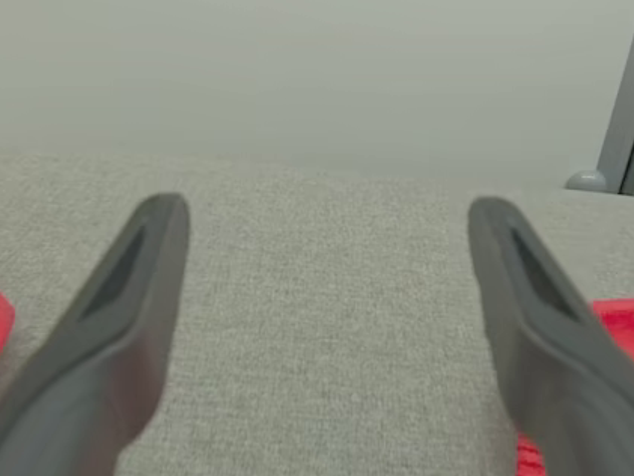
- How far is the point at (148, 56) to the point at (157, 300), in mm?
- roughly 630mm
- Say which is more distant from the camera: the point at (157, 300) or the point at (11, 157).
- the point at (11, 157)
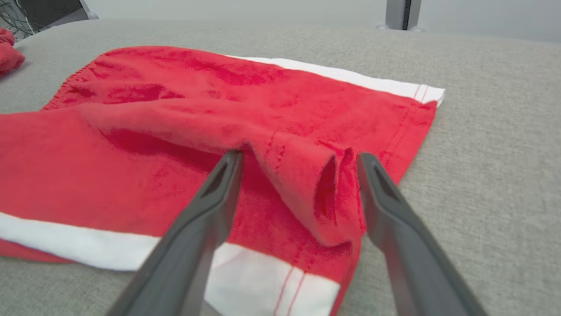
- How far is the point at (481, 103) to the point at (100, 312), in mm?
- roughly 256mm
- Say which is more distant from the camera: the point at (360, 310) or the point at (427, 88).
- the point at (427, 88)
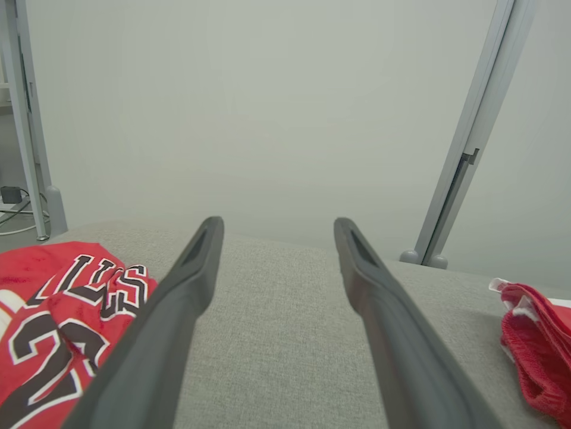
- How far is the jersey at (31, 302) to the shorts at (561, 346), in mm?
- roughly 386mm
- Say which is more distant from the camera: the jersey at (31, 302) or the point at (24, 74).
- the point at (24, 74)
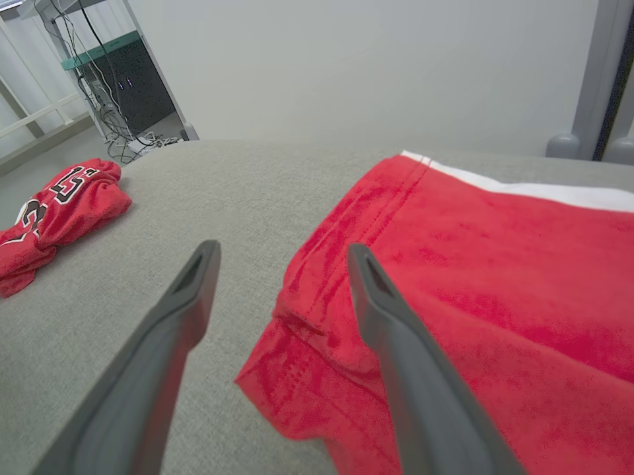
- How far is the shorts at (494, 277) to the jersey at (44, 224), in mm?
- roughly 372mm
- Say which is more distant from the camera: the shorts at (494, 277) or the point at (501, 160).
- the point at (501, 160)
